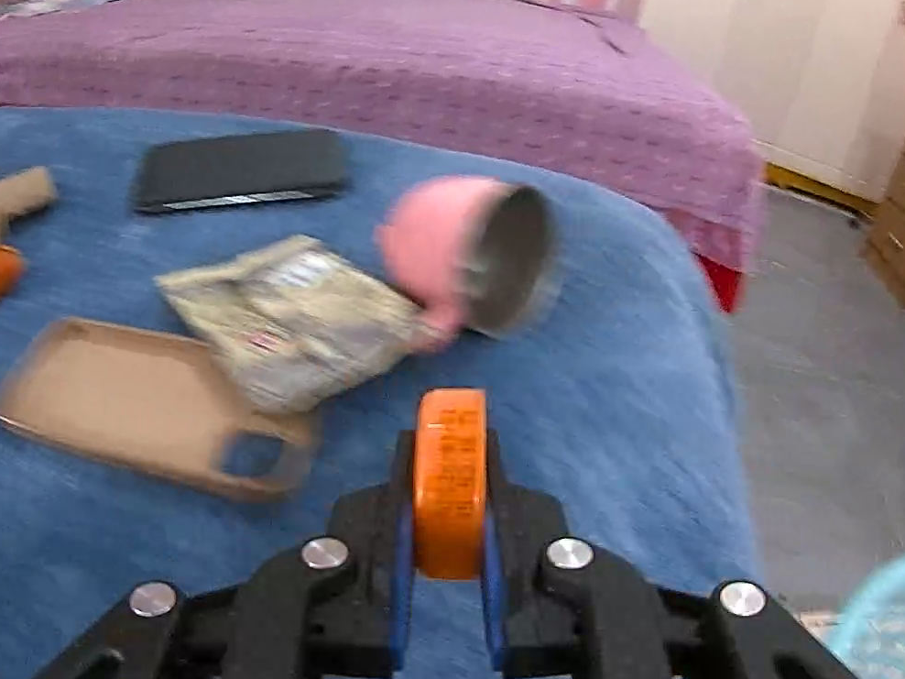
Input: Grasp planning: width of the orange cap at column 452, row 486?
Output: Around 0.013m, I'd say.
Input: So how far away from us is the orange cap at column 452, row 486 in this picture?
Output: I'd say 0.092m.
